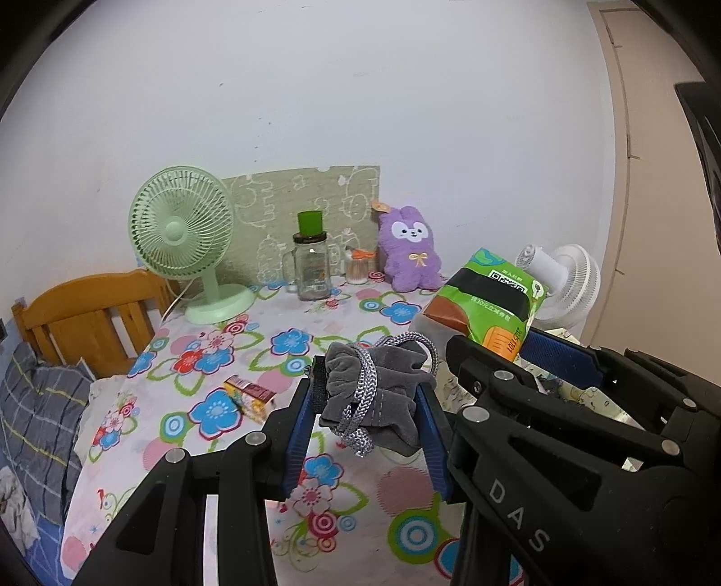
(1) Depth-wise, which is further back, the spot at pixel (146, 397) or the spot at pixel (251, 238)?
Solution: the spot at pixel (251, 238)
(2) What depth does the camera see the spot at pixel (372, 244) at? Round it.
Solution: about 71 cm
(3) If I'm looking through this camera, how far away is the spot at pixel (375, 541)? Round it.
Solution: about 18 cm
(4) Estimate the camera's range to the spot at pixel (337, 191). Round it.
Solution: about 63 cm
